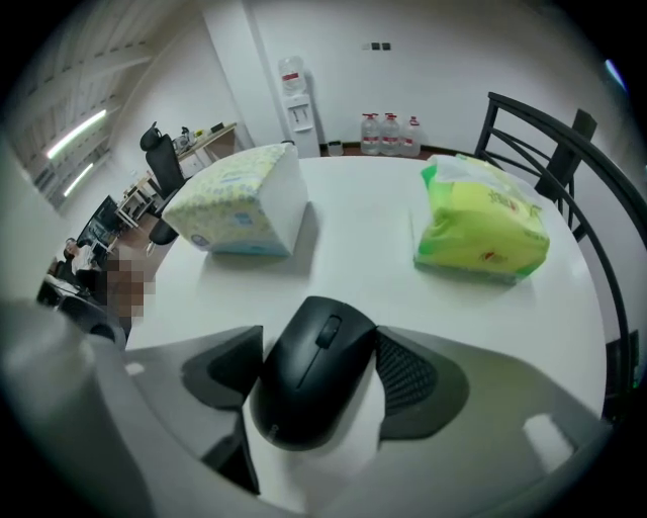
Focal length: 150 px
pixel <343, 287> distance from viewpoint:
127 millimeters.
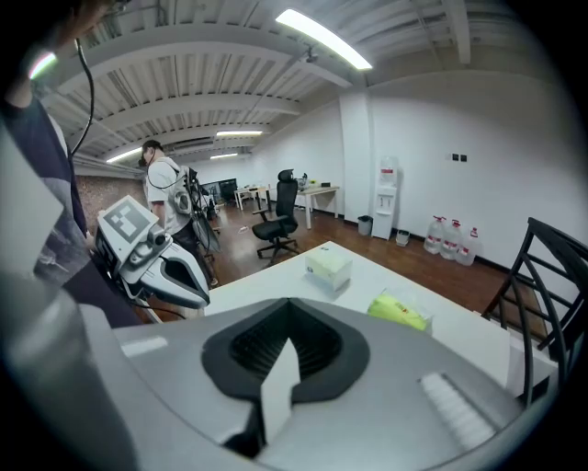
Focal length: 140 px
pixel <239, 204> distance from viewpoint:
5612 millimeters.
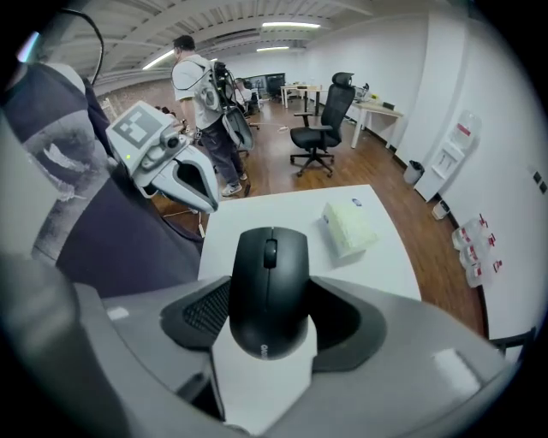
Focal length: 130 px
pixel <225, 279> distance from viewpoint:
100 millimeters.
